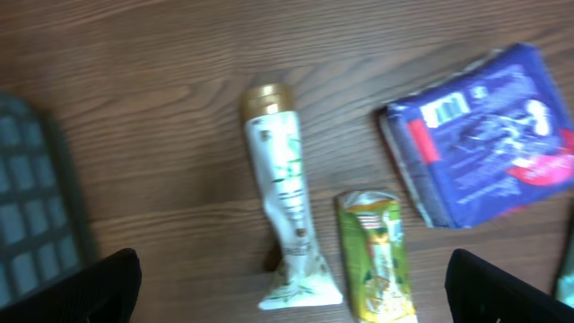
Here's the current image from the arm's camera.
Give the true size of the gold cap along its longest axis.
~4.6 centimeters

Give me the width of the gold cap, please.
~2.5 centimeters

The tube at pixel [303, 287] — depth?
~24.9 centimeters

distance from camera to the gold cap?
~24.7 centimeters

